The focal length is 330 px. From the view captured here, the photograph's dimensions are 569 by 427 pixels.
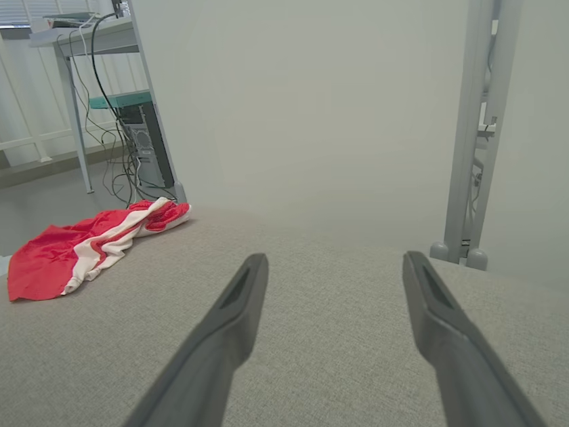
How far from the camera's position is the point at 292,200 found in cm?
93.1

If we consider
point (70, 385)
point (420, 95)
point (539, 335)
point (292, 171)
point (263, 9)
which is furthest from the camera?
point (292, 171)

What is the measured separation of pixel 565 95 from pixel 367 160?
0.37m

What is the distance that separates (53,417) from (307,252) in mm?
299

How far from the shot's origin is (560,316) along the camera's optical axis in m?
0.28

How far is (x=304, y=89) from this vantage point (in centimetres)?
76.8

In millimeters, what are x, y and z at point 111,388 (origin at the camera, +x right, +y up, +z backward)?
(-143, -145, -287)

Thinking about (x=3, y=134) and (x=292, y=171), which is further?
(x=3, y=134)

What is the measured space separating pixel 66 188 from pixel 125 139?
0.57m

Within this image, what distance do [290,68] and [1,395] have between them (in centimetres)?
71.9

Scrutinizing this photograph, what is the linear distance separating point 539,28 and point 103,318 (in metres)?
0.69

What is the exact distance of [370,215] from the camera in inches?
30.52

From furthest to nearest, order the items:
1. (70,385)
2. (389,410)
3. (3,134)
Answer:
(3,134), (70,385), (389,410)

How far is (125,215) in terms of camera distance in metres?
0.57

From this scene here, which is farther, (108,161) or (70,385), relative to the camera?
(108,161)

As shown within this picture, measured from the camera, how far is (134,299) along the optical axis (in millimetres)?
396

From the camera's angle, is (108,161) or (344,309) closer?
(344,309)

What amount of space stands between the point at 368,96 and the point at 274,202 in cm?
42.8

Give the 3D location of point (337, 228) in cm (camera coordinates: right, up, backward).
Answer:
(13.6, -3.9, -85.3)

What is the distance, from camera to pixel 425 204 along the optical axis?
0.67m

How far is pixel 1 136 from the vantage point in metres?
2.27

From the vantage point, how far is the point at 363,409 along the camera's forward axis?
8.88 inches

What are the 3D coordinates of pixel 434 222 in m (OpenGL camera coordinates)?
(0.315, -0.019, -0.671)
